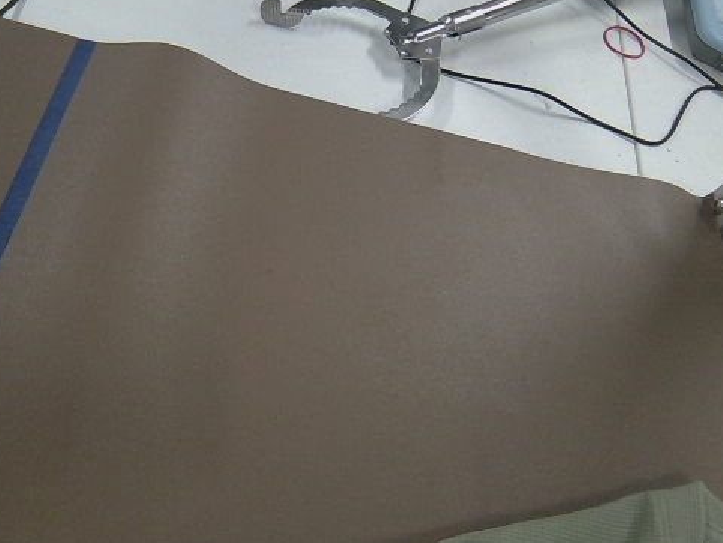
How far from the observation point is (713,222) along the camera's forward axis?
0.42 m

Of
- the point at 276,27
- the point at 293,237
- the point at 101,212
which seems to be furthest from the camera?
the point at 276,27

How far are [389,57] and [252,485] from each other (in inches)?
16.11

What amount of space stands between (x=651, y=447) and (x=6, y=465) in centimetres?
28.1

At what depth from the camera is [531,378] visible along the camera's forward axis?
336 mm

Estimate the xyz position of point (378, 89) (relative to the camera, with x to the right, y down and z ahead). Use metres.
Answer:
(0.014, -0.146, 0.562)

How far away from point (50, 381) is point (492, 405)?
19.3 cm

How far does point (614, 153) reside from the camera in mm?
596

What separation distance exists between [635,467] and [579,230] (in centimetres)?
13.0

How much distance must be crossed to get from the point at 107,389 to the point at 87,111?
15.0 cm

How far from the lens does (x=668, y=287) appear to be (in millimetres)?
388

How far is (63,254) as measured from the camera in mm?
303

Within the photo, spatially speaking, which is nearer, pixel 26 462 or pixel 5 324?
pixel 26 462

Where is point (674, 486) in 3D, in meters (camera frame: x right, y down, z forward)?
(0.142, 0.098, 0.328)

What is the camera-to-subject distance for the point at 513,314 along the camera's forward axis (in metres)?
0.35

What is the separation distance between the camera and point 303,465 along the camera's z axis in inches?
11.24

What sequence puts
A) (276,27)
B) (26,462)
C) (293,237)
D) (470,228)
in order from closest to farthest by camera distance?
(26,462), (293,237), (470,228), (276,27)

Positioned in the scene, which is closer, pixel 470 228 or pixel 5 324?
pixel 5 324

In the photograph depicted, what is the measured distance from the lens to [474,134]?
22.27 inches

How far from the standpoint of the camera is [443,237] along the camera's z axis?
0.36 m

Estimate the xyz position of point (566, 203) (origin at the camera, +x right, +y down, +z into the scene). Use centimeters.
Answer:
(11.4, -3.8, 40.0)

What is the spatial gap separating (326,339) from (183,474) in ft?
0.28
